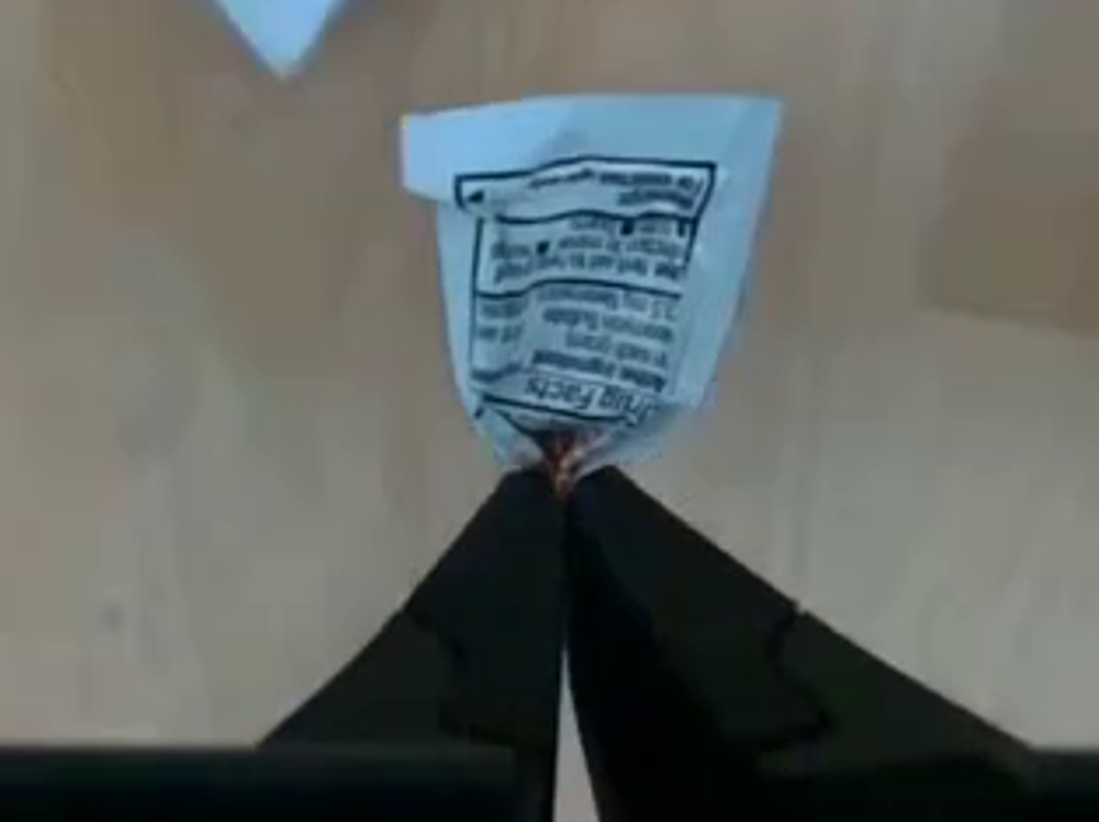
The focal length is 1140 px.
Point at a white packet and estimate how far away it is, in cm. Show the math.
Location: (596, 190)
Edges: (591, 99), (591, 466)
Size in the image = 466 - 99 = 367 px
Real size ≈ 3.3 cm
Distance = focal length × real size / size in the image = 1140 × 3.3 / 367 = 10.3 cm
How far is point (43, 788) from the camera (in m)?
0.034
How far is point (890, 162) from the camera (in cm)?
11.2
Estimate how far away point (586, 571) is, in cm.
8.4
